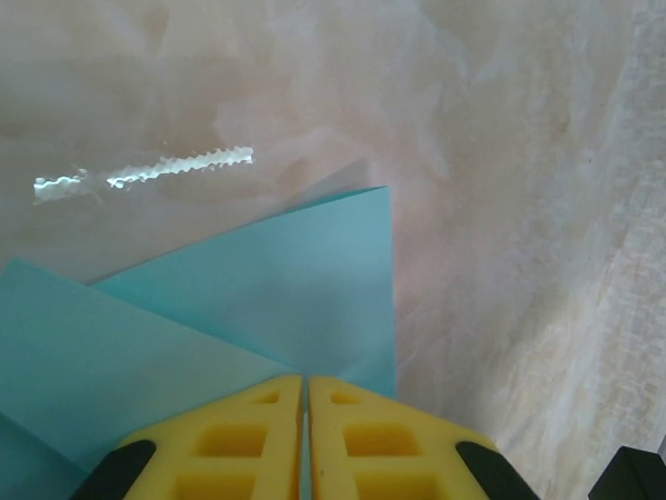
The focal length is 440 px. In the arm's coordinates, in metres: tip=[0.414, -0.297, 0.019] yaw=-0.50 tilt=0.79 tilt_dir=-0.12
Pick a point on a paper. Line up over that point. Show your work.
Paper: at (286, 289)
Going straight down, the gripper lands at: (296, 391)
Error right in the image ≈ -0.003 m
Error up in the image ≈ 0.024 m
Image right, in the arm's axes = (cos(yaw), sin(yaw)) = (cos(-0.50), sin(-0.50)) = (0.878, -0.479)
Image up, in the arm's axes = (-sin(yaw), cos(yaw)) = (0.479, 0.878)
Move = error right × image right + error up × image up = -0.003 × (0.878, -0.479) + 0.024 × (0.479, 0.878) = (0.009, 0.023) m
Goal = tip + move = (0.414, -0.297) + (0.009, 0.023) = (0.423, -0.274) m
Distance to move = √(0.009² + 0.023²) = 0.025 m
Lined up to begin with (within 0.02 m)? 0.025 ≥ 0.02, so no
